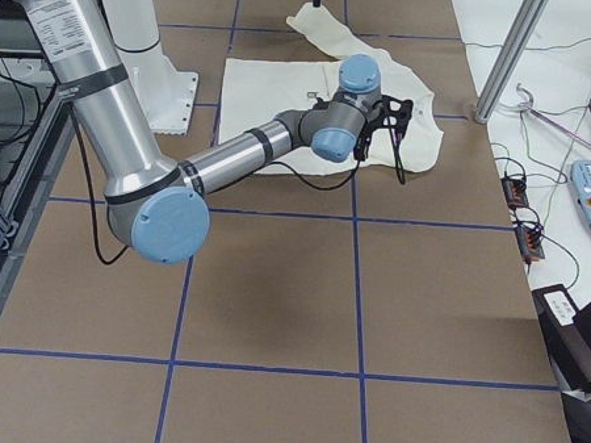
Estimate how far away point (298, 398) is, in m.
0.981
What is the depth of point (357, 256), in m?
1.178
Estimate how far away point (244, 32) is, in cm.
170.6
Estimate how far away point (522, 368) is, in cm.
102.0
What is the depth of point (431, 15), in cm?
177.9
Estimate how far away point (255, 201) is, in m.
1.274
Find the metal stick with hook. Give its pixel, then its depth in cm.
(529, 105), 163.7 cm
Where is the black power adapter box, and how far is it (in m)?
(557, 313), 1.128 m
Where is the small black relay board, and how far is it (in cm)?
(515, 189), 138.1 cm
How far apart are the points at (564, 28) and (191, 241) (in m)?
1.941
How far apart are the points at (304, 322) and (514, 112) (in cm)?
110.6
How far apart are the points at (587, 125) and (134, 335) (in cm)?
155.5
